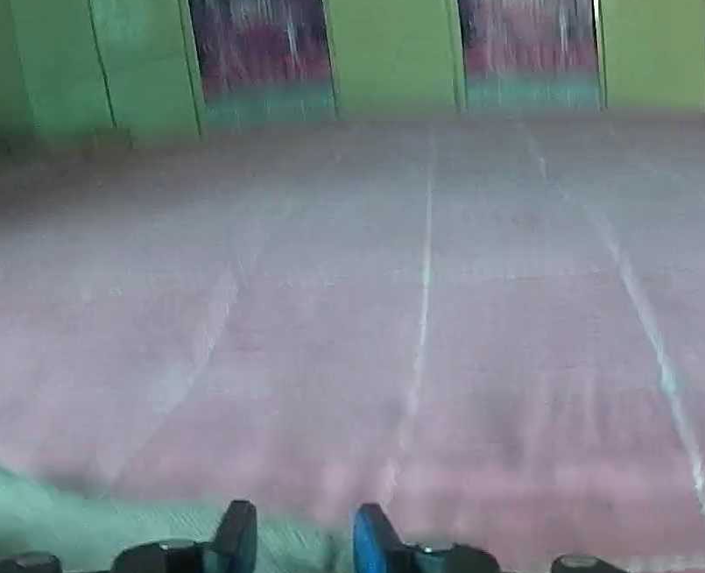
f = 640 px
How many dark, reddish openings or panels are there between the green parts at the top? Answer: Two
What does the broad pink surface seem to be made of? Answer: Fabric
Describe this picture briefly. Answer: A blurry view past a gripper's dark fingertips shows a wide, flat pinkish surface with pale lines running along it, and green panels with dark gaps behind it.
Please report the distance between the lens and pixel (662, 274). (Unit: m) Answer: 0.443
